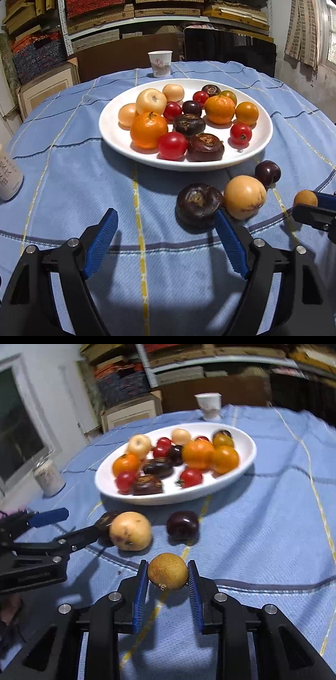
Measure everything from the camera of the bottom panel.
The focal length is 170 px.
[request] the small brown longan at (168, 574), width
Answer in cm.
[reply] 2.7
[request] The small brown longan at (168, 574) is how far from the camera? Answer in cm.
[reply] 10.3
